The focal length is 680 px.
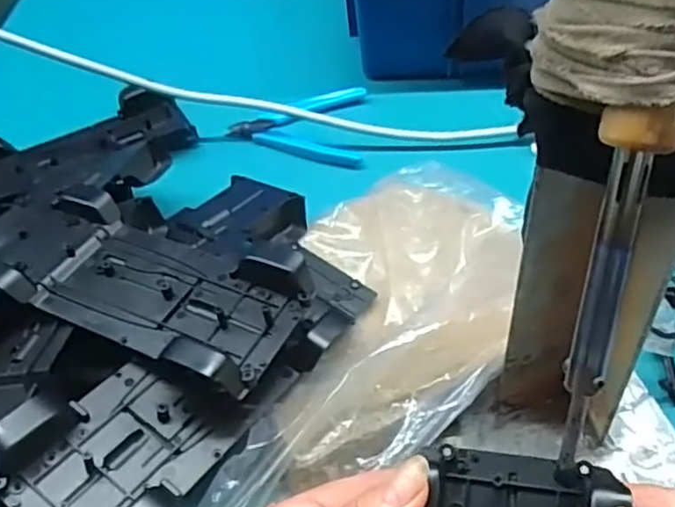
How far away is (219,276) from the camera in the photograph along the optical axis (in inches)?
14.03

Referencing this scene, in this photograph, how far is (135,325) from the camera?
1.107 feet

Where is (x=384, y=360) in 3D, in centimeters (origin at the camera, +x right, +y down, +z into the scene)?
(2.4, 5.5, 34.7)

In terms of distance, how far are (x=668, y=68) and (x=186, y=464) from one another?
0.809 feet

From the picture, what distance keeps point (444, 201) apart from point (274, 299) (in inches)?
5.11

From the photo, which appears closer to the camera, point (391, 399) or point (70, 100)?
point (391, 399)

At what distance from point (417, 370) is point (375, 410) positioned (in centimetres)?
3.1

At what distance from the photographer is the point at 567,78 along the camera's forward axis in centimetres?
20.1

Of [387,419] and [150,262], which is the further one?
[150,262]

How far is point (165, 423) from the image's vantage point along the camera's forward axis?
0.319 metres

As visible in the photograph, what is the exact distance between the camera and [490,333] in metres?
0.349

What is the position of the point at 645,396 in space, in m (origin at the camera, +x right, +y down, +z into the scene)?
(0.166, 0.077, 0.357)

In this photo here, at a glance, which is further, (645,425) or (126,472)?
(645,425)

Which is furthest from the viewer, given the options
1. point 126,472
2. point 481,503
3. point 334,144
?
point 334,144

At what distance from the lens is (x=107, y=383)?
32.5 centimetres

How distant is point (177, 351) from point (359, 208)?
0.528ft

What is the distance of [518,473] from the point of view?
25.7cm

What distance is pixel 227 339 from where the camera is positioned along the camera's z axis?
0.329 m

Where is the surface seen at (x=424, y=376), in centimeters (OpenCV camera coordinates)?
(4.4, 6.3, 34.3)

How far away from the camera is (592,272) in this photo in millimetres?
213

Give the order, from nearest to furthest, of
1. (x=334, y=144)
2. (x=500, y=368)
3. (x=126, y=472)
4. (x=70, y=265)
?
(x=126, y=472) → (x=500, y=368) → (x=70, y=265) → (x=334, y=144)

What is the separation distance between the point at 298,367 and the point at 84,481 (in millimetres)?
111

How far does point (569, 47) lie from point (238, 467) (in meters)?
0.222
